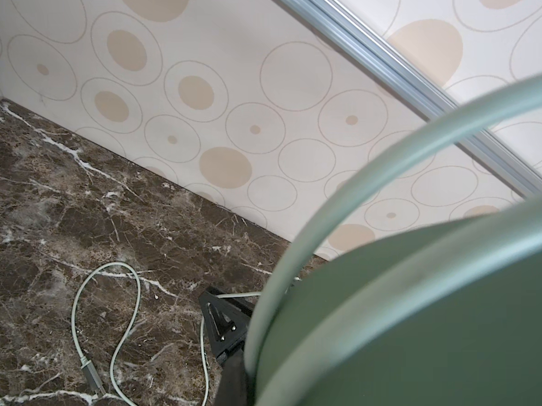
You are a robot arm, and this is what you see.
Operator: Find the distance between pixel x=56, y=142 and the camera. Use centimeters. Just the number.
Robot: 52.8
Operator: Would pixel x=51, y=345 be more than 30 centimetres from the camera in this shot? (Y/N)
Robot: Y
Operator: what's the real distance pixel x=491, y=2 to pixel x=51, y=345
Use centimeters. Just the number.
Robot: 66.7
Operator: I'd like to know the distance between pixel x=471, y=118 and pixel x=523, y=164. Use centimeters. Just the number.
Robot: 54.6
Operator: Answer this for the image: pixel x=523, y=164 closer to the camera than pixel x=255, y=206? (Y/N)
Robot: Y
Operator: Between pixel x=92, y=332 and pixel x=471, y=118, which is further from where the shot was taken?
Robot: pixel x=92, y=332
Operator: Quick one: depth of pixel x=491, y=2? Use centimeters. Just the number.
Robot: 35.7
